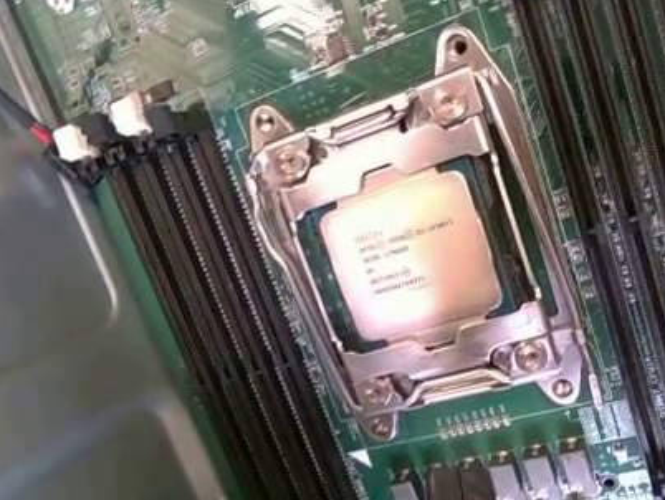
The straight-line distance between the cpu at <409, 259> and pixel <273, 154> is 47 millimeters.
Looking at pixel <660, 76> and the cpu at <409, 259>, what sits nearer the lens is pixel <660, 76>.
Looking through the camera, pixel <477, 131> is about 162 millimeters away.
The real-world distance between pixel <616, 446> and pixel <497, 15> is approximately 120 millimeters.
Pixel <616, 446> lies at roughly 172 millimeters from the camera.
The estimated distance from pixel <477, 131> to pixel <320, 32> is 50 millimeters.
